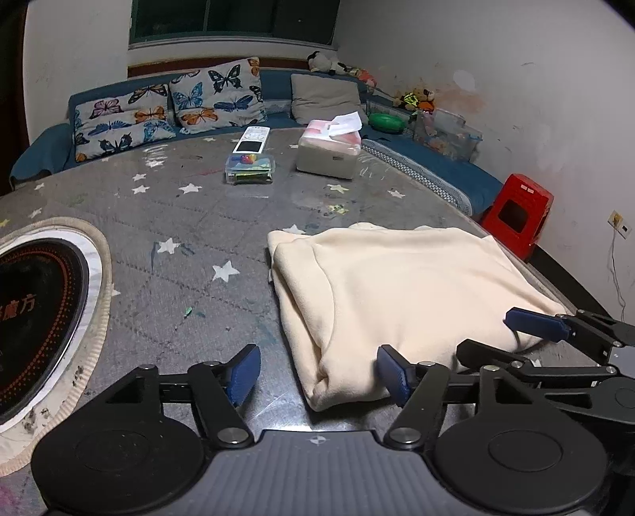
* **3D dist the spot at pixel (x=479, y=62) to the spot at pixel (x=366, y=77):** 105.7 centimeters
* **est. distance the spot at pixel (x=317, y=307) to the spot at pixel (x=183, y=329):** 9.6 centimeters
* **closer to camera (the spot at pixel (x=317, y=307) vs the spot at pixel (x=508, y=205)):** the spot at pixel (x=317, y=307)
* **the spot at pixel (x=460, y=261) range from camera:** 26.6 centimeters
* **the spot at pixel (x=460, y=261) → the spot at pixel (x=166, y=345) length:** 26.4 centimeters
